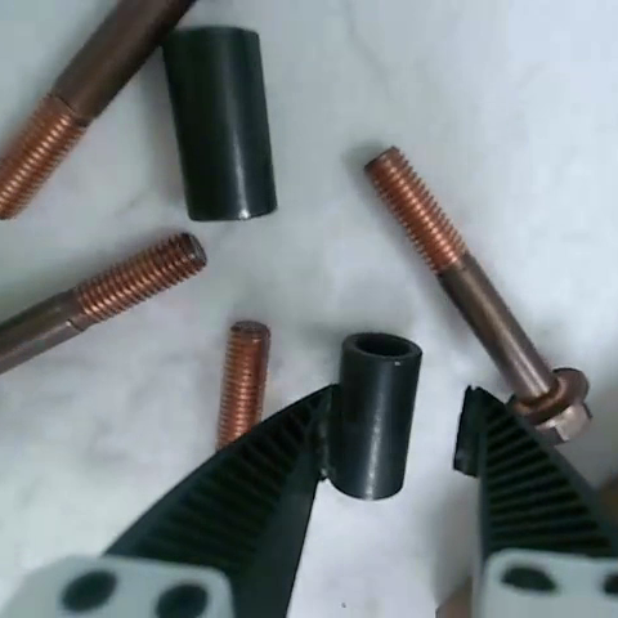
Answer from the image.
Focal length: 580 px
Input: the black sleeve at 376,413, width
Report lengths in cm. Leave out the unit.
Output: 1.7
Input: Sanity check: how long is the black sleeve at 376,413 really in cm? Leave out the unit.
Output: 3.7
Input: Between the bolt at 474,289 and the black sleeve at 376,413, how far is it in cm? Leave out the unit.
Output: 3.3
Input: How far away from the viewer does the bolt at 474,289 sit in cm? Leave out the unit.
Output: 12.2
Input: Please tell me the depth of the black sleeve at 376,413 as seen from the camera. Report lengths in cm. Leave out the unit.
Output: 12.2
